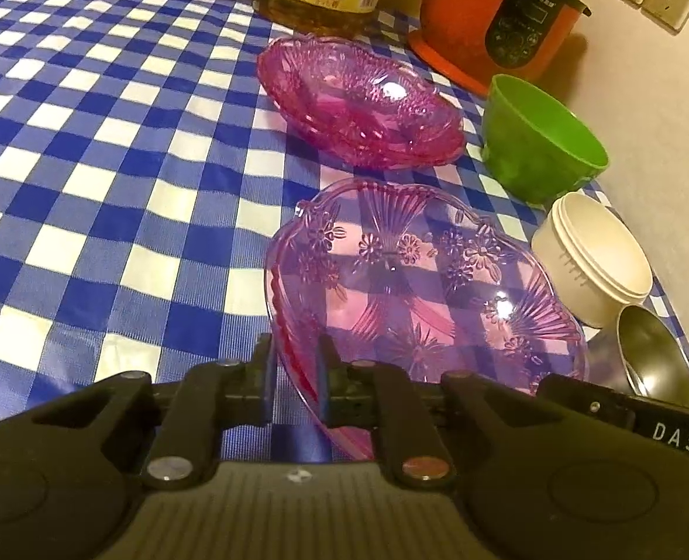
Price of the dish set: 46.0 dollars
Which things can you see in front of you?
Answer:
I can see two translucent pink dishes, a green bowl, a cream-colored container, a metal cup or bowl, an orange-red object with a dark panel, part of a container with amber contents, and a checked cloth.
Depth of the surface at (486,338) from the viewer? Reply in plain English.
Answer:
The picture puts the surface at (486,338) at a depth of 23.3 centimetres.
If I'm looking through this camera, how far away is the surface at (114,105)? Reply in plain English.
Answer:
Relative to the camera, the surface at (114,105) sits at a depth of 27.4 centimetres.
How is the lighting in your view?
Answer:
The scene is well lit, with bright glare spots reflecting off the shiny pink dishes.
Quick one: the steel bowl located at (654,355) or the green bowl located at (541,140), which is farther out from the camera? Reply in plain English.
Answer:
Between the steel bowl located at (654,355) and the green bowl located at (541,140), the one that lies farther from the camera is the green bowl.
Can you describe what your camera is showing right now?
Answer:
My gripper is over a table with a checked cloth, facing a translucent pink dish with molded flowers, with more dishes and containers around it.
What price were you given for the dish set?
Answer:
The dish set is priced at 46.0 dollars.
